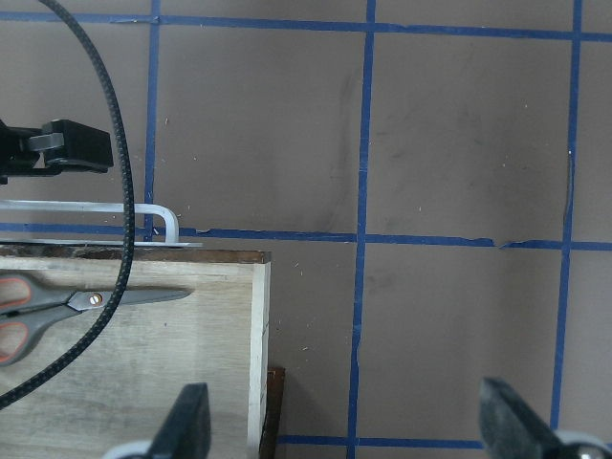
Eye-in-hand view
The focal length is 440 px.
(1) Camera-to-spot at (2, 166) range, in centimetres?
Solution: 28.3 cm
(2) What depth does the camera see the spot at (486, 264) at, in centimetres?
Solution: 51.4 cm
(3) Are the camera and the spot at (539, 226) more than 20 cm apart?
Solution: Yes
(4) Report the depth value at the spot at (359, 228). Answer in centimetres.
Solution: 51.1 cm
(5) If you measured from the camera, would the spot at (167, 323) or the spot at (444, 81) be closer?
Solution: The spot at (167, 323)
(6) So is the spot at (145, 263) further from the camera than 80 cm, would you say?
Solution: No
